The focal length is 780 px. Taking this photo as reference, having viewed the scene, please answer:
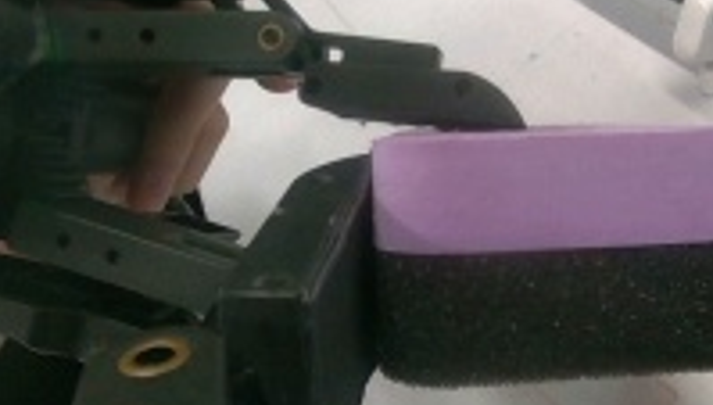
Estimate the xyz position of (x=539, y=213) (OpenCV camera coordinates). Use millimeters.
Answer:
(20, 1, 83)

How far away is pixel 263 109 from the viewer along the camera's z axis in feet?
1.33

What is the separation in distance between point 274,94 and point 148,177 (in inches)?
8.04

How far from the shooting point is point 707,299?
0.278 ft

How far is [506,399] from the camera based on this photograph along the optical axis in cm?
21.7

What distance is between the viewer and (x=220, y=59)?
0.502 ft

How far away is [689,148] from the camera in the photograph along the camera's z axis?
0.08 metres

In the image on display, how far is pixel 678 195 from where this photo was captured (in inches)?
3.22

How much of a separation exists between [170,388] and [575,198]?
0.145 ft

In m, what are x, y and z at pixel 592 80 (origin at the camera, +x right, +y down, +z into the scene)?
(0.085, -0.044, 0.272)

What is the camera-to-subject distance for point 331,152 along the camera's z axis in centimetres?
34.6

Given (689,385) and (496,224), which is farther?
(689,385)

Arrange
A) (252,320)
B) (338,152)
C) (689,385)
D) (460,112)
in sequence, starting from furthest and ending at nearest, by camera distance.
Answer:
(338,152)
(689,385)
(460,112)
(252,320)

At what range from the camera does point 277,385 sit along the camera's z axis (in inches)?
2.80

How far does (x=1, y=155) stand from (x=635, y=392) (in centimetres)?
15.3

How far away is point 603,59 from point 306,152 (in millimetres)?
143

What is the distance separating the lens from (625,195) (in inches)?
3.22

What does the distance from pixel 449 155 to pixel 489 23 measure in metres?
0.26

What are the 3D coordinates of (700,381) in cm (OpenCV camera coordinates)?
(8.5, 4.5, 18.3)

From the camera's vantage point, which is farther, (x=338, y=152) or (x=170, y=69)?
(x=338, y=152)

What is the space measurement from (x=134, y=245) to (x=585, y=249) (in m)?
0.10

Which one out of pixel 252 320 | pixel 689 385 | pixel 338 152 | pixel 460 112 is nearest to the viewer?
pixel 252 320

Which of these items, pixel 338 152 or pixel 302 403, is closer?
pixel 302 403
